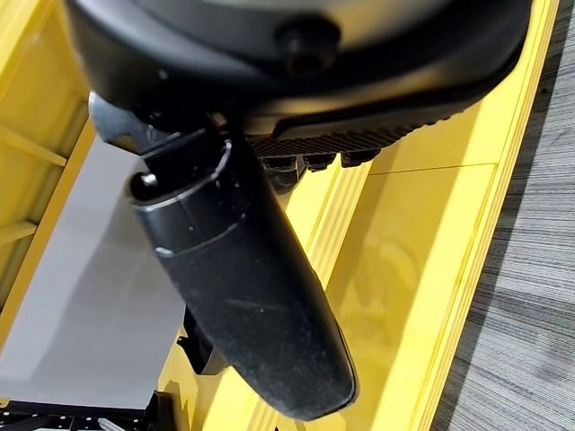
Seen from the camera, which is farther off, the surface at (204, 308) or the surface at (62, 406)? surface at (62, 406)
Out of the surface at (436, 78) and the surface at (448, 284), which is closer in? surface at (436, 78)
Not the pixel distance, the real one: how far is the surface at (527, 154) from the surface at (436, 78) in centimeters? 84.5
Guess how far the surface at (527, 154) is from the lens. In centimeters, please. 66.0
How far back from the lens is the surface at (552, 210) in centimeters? 58.5
